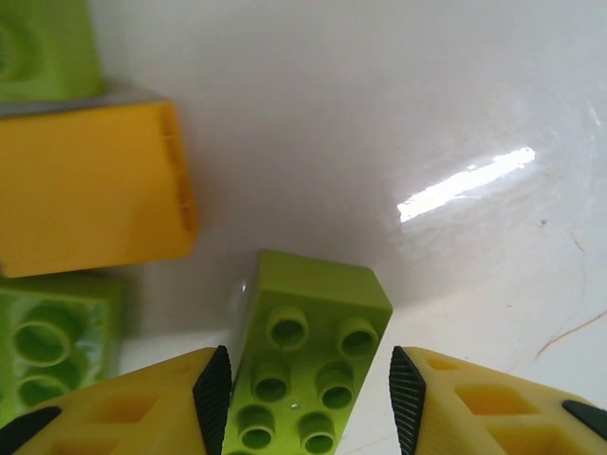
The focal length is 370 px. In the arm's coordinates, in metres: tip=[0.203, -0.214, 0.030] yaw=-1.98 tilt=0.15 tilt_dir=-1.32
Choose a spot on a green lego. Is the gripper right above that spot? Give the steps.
Green lego: pixel (321, 313)
Spot straight below the gripper: (310, 365)
Offset right in the image ≈ 0.001 m
Offset up in the image ≈ 0.019 m
Image right, in the arm's axes = (cos(yaw), sin(yaw)) = (cos(-1.98), sin(-1.98)) = (-0.398, -0.917)
Image up, in the arm's axes = (-sin(yaw), cos(yaw)) = (0.917, -0.398)
Move = offset right × image right + offset up × image up = 0.001 × (-0.398, -0.917) + 0.019 × (0.917, -0.398) = (0.017, -0.008) m
Goal = tip + move = (0.203, -0.214) + (0.017, -0.008) = (0.220, -0.222) m
Length of the move = √(0.017² + (-0.008)²) = 0.019 m
Lined up (within 0.02 m)? 0.019 < 0.02, so yes
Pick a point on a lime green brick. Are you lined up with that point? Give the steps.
Lime green brick: pixel (49, 62)
Spot straight below the gripper: (310, 365)
Offset right in the image ≈ -0.043 m
Offset up in the image ≈ 0.071 m
Image right, in the arm's axes = (cos(yaw), sin(yaw)) = (cos(-1.98), sin(-1.98)) = (-0.398, -0.917)
Image up, in the arm's axes = (-sin(yaw), cos(yaw)) = (0.917, -0.398)
Move = offset right × image right + offset up × image up = -0.043 × (-0.398, -0.917) + 0.071 × (0.917, -0.398) = (0.082, 0.011) m
Goal = tip + move = (0.203, -0.214) + (0.082, 0.011) = (0.285, -0.203) m
Length of the move = √(0.082² + 0.011²) = 0.083 m
Lined up (within 0.02 m)? 0.083 ≥ 0.02, so no
